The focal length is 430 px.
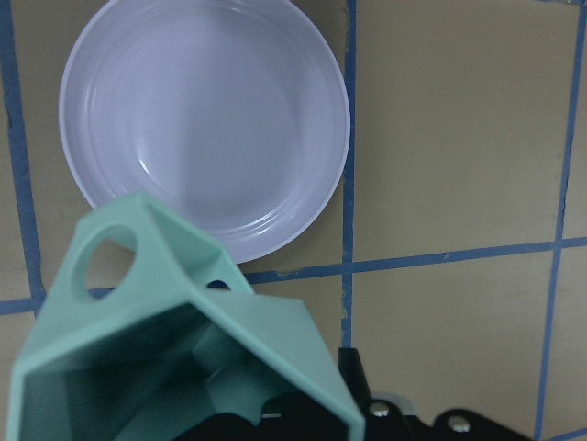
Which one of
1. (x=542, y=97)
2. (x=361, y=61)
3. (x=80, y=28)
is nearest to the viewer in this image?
(x=80, y=28)

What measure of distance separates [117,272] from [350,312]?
18.7 centimetres

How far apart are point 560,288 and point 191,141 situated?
0.36m

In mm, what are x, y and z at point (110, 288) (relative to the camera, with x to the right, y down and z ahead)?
(-139, 50, 319)

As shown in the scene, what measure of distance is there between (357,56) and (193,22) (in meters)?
0.12

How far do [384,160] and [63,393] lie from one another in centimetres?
28.4

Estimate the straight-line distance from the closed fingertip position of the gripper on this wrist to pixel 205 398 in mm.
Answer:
54

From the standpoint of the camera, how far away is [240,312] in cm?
11.2

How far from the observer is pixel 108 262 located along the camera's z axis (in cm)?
31.5

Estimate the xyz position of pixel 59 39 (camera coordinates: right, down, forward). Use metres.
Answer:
(-0.162, -0.125, 0.289)

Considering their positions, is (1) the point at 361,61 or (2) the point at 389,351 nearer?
(1) the point at 361,61

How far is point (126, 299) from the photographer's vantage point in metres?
0.11

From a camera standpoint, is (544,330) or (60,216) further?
(544,330)

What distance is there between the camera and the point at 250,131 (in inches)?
12.49

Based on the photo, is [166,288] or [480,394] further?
[480,394]

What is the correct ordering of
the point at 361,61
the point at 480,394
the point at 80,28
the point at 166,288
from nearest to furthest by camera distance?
the point at 166,288
the point at 80,28
the point at 361,61
the point at 480,394

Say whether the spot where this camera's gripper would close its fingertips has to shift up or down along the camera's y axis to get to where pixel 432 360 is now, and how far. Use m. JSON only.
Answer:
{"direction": "down", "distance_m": 0.066}

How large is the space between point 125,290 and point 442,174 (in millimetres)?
302

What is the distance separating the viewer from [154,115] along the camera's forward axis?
0.991 ft

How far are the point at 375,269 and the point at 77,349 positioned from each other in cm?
27.8

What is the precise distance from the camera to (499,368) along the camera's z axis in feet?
1.30

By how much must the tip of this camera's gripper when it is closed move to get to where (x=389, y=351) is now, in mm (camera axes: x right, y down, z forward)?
(69, 55, 209)

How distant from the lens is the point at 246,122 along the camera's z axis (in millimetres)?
316

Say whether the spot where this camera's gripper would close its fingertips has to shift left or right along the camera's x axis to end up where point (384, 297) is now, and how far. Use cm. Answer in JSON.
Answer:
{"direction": "right", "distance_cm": 6.3}

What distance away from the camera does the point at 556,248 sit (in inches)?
15.31

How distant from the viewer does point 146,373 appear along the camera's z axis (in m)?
0.15

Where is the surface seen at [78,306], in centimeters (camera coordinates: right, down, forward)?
(-5.9, 2.3, 11.4)
